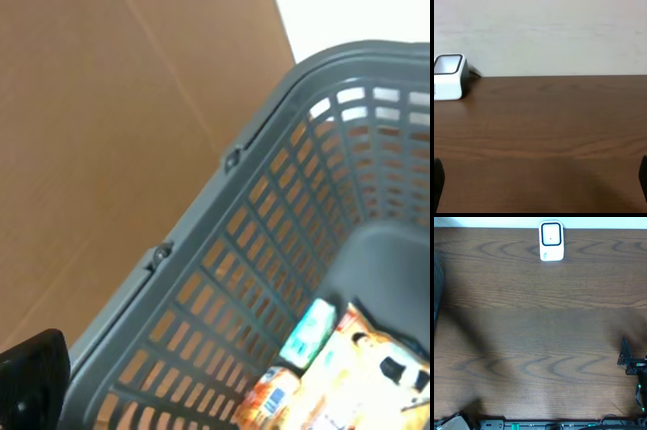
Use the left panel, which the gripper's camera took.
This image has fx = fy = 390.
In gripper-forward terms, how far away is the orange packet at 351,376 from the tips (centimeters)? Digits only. 20.7
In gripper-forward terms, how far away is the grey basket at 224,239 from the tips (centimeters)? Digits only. 22.1
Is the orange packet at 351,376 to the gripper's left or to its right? right
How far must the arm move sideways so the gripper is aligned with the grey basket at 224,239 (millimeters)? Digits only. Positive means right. -23
